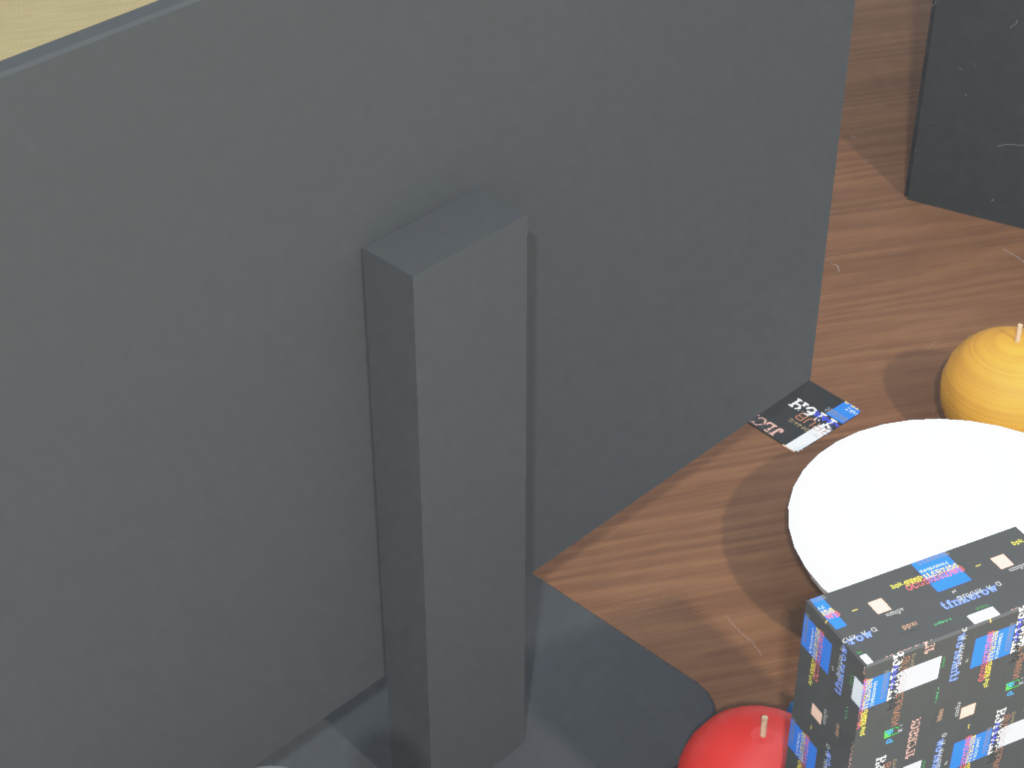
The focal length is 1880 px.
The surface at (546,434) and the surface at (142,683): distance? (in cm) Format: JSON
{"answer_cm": 20.5}

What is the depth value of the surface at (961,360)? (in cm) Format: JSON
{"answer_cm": 97.6}

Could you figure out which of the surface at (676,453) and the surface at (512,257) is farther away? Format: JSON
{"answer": "surface at (676,453)"}

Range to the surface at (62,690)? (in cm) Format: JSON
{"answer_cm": 63.0}

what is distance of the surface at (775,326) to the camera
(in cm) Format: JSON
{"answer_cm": 88.2}

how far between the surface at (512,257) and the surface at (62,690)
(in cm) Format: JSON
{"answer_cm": 21.4}

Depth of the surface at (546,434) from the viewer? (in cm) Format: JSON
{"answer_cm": 77.9}

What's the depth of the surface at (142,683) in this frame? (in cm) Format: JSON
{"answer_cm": 65.9}

